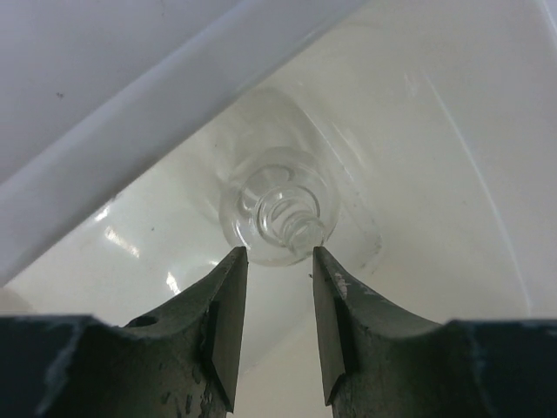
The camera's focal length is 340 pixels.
Operator: The surface at (219, 401) — depth (cm)? Number only.
Robot: 8.0
Operator: The surface at (147, 70) — depth (cm)? Number only.
Robot: 21.2
Operator: Looking at this photo, is the surface at (126, 64) or the surface at (176, 301) farther from where the picture was taken?
Robot: surface at (126, 64)
Operator: How far does the camera sit from the surface at (320, 73) (cm)? Number only.
Robot: 24.3
Operator: does the surface at (164, 215) exceed 20 centimeters in distance from the camera
Reply YES or NO.
Robot: YES
Operator: Please tell me the depth of the surface at (191, 313) as seen from the camera. I need it in cm. Number only.
Robot: 7.8
